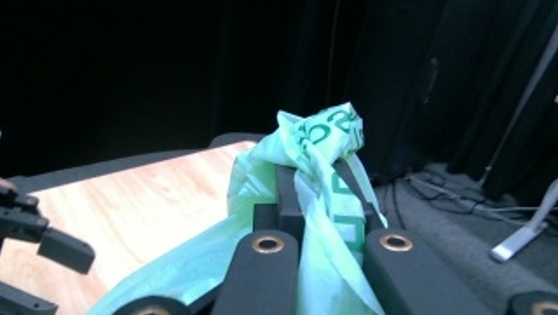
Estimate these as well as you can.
Between point (201, 68) and point (316, 67), the greater distance from the camera belongs to point (316, 67).
Looking through the camera, point (115, 277) is about 0.47 m away.
The camera's distance to point (49, 126) comes out to 1.16 m.
When point (360, 96) and point (63, 281) are compared by distance to the camera, the closer is point (63, 281).
